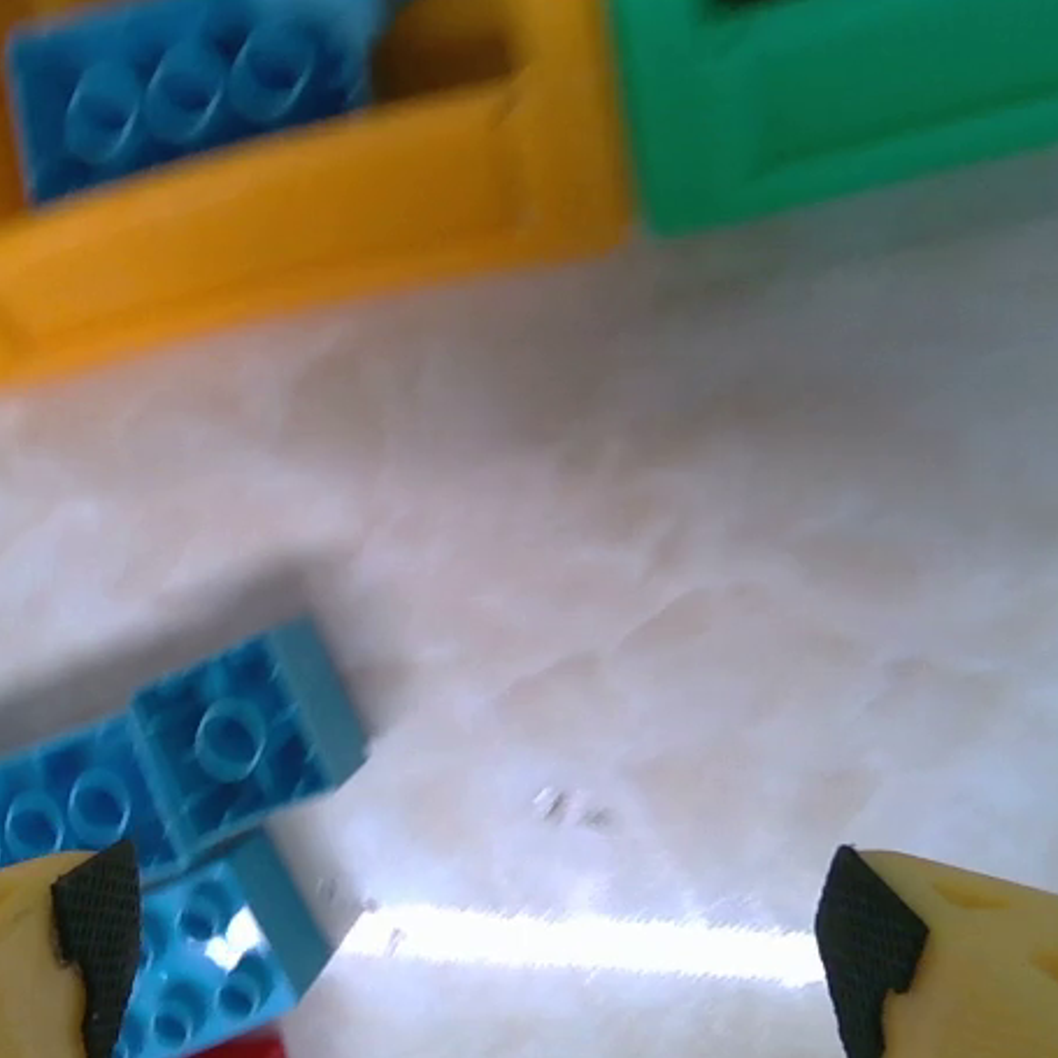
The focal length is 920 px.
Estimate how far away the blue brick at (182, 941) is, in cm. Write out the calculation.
Actual size ≈ 3.2 cm
Endpoints: (153, 888), (233, 1035)
Size in pixels = √((233 - 153)² + (1035 - 888)²) = 167 px
Distance from the camera = focal length · actual size / size in pixels = 920 · 3.2 / 167 = 17.6 cm
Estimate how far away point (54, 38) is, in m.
0.157
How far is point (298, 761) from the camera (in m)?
0.168
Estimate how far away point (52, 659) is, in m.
0.201
